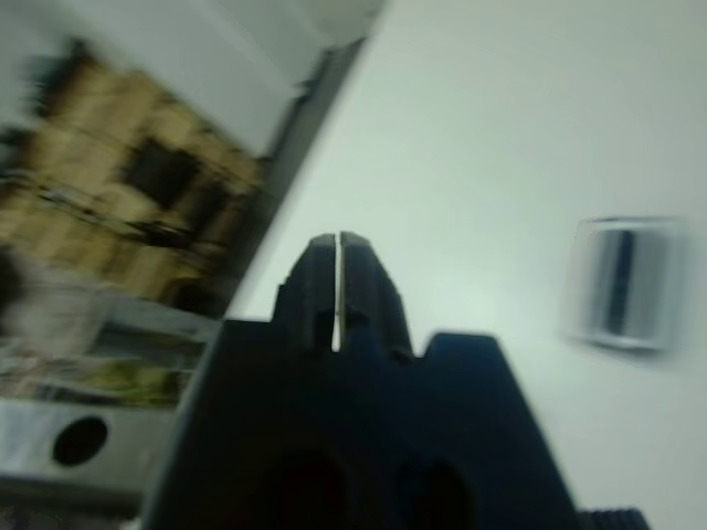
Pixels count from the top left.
Along the viewing direction, how far away is the point at (555, 242) (inches)?
Answer: About 11.8 in
From the camera's viewpoint, is the point at (411, 118) closer in than the point at (636, 293)? (Y/N)
Answer: N
The point at (605, 405) to the point at (598, 81), how far (inches)?
Answer: About 12.9 in
Determine whether the point at (350, 127) is positioned at a distance of less than 50 in from the camera. (Y/N)
Answer: Y
In three-dimensional space, how far apart are the point at (602, 480) and the point at (350, 127) (inches)?
Answer: About 24.3 in
In terms of distance from the camera, by what margin does the point at (598, 81) exceed the point at (602, 480) (inches)?
Answer: About 4.8 in
How far off is the point at (605, 405) from whoever took this picture (inches)?
Answer: About 9.1 in
